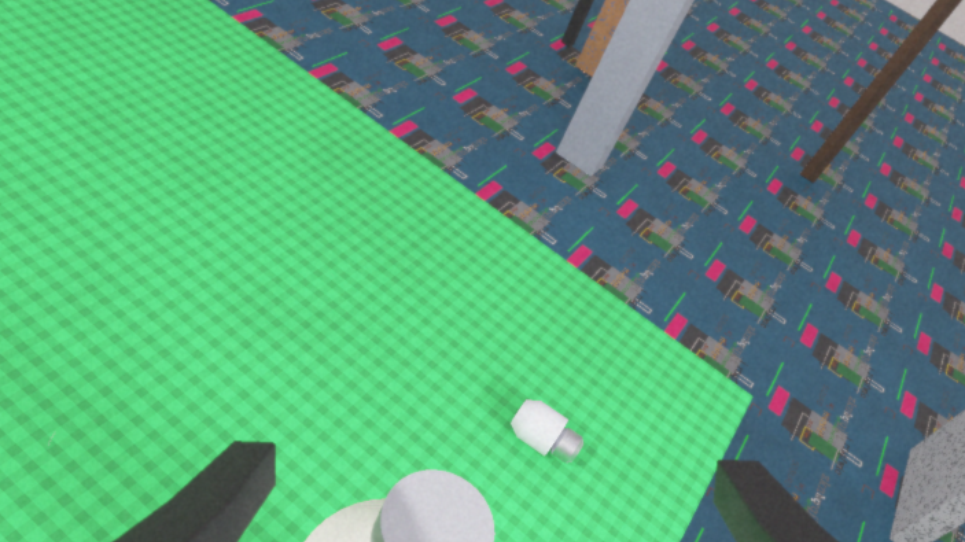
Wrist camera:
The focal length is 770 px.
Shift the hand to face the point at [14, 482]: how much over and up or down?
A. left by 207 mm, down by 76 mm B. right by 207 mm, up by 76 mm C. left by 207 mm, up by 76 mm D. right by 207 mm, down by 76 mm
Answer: A. left by 207 mm, down by 76 mm
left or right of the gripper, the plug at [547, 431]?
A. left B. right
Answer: B. right
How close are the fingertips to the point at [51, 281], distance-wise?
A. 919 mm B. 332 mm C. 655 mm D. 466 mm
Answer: B. 332 mm
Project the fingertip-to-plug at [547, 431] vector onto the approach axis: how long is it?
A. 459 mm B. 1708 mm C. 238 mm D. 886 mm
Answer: C. 238 mm
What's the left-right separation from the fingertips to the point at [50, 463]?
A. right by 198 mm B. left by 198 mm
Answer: B. left by 198 mm
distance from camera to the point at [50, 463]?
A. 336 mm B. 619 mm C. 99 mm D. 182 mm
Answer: A. 336 mm
